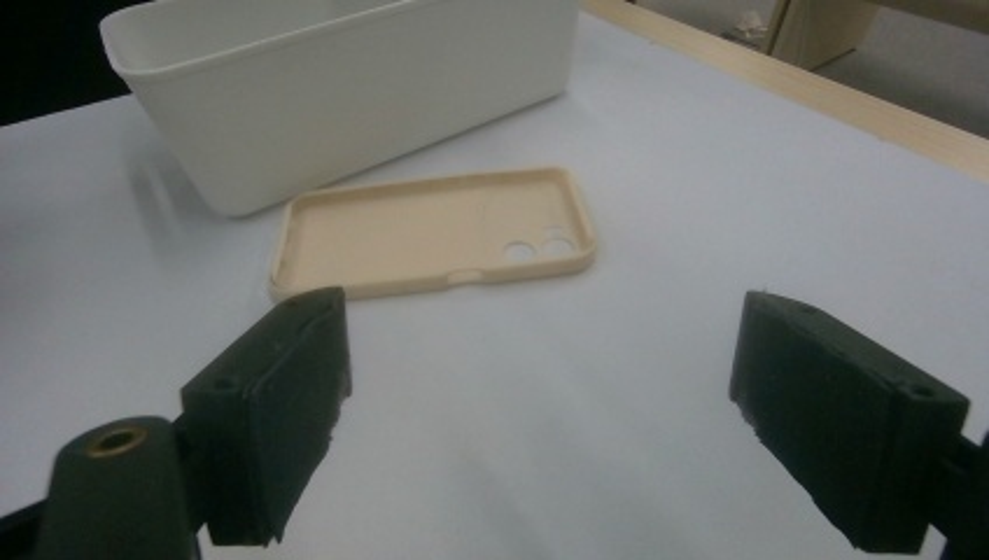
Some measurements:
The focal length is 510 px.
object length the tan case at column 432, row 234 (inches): 6.8
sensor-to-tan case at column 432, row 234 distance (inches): 11.1
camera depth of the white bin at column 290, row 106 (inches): 10.6
